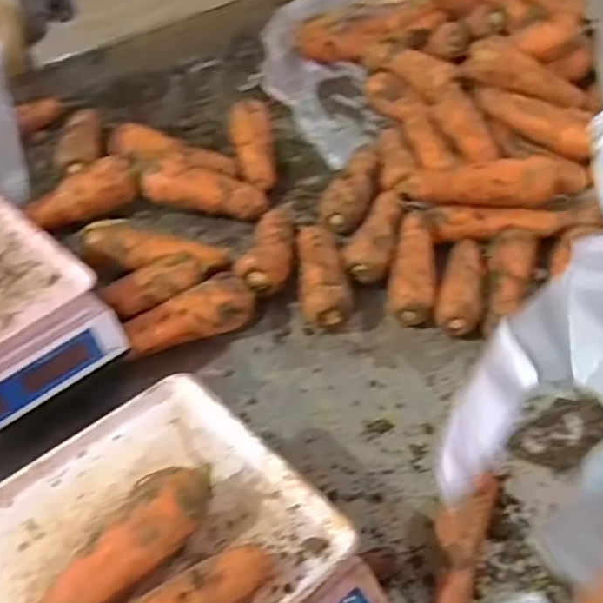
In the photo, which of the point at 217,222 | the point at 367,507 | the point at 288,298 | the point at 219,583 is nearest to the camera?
the point at 219,583

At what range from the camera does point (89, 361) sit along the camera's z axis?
2.251 ft

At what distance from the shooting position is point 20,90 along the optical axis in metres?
1.173

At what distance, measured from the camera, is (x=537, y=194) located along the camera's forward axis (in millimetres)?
880

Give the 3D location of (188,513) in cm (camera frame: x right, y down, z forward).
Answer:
(-7.9, 14.9, 43.1)

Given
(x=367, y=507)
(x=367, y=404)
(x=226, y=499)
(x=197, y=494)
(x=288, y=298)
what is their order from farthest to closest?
1. (x=288, y=298)
2. (x=367, y=404)
3. (x=367, y=507)
4. (x=226, y=499)
5. (x=197, y=494)

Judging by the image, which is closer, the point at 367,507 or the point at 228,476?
the point at 228,476

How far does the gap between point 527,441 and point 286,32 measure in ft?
3.024

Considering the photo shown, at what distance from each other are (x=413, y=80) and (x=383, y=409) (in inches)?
24.07

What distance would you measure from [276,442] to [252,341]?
158 millimetres

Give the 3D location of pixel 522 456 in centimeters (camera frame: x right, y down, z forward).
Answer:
(23.2, 16.5, 66.4)

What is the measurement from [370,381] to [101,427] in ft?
1.054

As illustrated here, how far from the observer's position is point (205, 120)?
3.637ft

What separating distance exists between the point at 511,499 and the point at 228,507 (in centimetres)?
30.0

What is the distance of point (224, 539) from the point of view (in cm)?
47.0

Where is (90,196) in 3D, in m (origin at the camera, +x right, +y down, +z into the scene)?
(-0.285, -0.130, 0.921)

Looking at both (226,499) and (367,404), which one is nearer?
(226,499)

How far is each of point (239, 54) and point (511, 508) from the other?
3.609 ft

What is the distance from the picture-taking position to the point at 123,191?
0.931 m

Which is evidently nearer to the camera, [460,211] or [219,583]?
[219,583]

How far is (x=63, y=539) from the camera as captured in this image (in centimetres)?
46.5

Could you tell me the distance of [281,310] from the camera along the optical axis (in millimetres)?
823

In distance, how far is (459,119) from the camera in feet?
3.206
